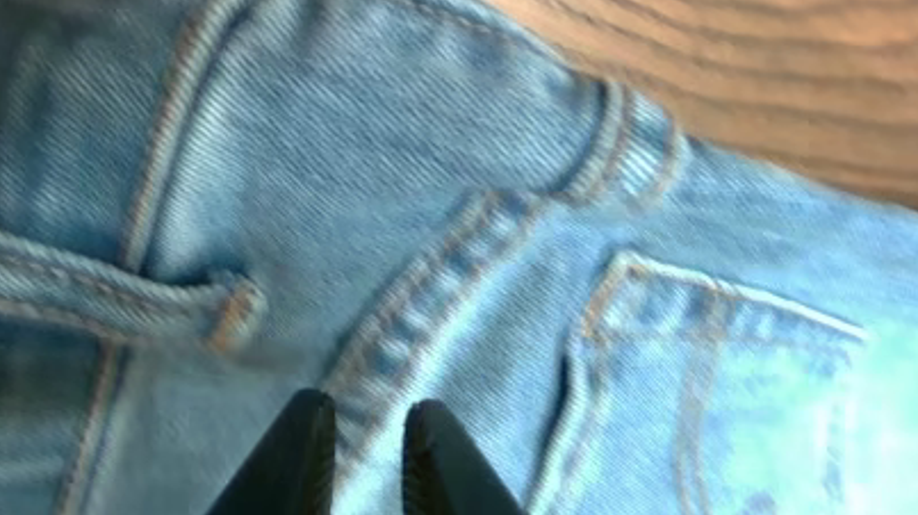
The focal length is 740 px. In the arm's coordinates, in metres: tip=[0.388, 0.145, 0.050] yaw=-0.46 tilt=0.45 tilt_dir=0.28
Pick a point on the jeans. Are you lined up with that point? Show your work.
Jeans: at (222, 178)
Where the gripper would land: (282, 304)
Error right in the image ≈ -0.012 m
Error up in the image ≈ 0.026 m
Image right, in the arm's axes = (cos(yaw), sin(yaw)) = (cos(-0.46), sin(-0.46)) = (0.896, -0.444)
Image up, in the arm's axes = (-sin(yaw), cos(yaw)) = (0.444, 0.896)
Move = error right * image right + error up * image up = -0.012 * (0.896, -0.444) + 0.026 * (0.444, 0.896) = (0.001, 0.029) m
New position = tip + move = (0.388, 0.145) + (0.001, 0.029) = (0.389, 0.174) m
Length of the move = sqrt(0.001^2 + 0.029^2) = 0.029 m
Lined up (within 0.02 m)? 0.029 >= 0.02, so no
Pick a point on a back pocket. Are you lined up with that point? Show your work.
Back pocket: at (693, 484)
Where the gripper would land: (282, 304)
Error right in the image ≈ 0.113 m
Error up in the image ≈ -0.066 m
Image right, in the arm's axes = (cos(yaw), sin(yaw)) = (cos(-0.46), sin(-0.46)) = (0.896, -0.444)
Image up, in the arm's axes = (-sin(yaw), cos(yaw)) = (0.444, 0.896)
Move = error right * image right + error up * image up = 0.113 * (0.896, -0.444) + (-0.066) * (0.444, 0.896) = (0.072, -0.109) m
New position = tip + move = (0.388, 0.145) + (0.072, -0.109) = (0.460, 0.036) m
Length of the move = sqrt(0.072^2 + (-0.109)^2) = 0.131 m
Lined up (within 0.02 m)? 0.131 >= 0.02, so no
